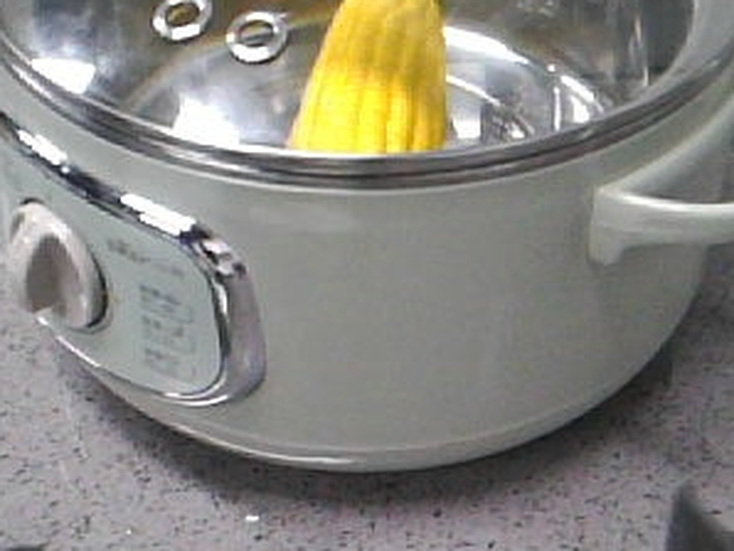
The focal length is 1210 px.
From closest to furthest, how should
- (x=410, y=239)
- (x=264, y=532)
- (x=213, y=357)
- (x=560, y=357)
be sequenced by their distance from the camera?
(x=410, y=239) < (x=213, y=357) < (x=560, y=357) < (x=264, y=532)

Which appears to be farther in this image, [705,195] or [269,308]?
[705,195]

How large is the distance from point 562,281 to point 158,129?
0.378 ft

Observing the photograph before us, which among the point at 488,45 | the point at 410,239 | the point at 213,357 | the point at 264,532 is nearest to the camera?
the point at 410,239

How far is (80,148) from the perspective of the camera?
323 mm

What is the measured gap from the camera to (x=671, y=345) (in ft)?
1.454

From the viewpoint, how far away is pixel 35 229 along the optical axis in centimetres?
33.3

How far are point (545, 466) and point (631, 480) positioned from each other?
0.028 meters

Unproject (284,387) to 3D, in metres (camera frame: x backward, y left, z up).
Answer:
(-0.342, 0.023, -0.032)

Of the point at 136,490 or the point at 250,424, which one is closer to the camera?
the point at 250,424

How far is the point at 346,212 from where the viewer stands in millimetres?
299

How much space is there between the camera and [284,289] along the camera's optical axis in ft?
1.037

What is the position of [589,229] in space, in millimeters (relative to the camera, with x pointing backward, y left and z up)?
(-321, -59, 12)

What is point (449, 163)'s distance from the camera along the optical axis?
0.963 ft

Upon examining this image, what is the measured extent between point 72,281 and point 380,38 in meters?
0.144

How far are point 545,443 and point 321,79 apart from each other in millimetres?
144

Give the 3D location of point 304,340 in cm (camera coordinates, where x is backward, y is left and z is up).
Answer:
(-32.8, 1.7, -1.8)

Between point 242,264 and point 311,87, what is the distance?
11.3 cm

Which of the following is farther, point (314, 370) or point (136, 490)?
point (136, 490)

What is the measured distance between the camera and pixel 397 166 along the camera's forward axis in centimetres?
29.2

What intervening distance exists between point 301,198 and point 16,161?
0.094m

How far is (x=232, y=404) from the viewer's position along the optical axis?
350mm

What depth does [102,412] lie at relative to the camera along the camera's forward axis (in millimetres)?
416
